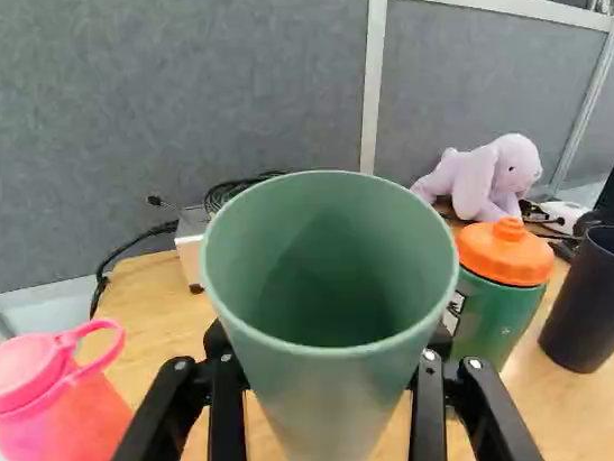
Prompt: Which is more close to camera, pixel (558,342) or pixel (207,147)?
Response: pixel (558,342)

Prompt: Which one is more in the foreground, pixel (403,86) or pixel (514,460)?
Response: pixel (514,460)

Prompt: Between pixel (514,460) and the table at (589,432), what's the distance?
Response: roughly 32.6 centimeters

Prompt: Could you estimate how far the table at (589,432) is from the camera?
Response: roughly 24.3 centimeters

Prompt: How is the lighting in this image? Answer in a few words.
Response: Bright and fairly even.

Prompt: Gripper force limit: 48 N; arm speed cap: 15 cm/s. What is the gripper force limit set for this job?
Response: The gripper force limit is 48 N.

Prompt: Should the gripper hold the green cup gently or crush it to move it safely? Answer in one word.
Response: Gently

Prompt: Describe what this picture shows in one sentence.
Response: A robot gripper's black fingers are around a green cup above a wooden table, with bottles, a dark cup, a plush toy and some cables around it and grey panels behind.

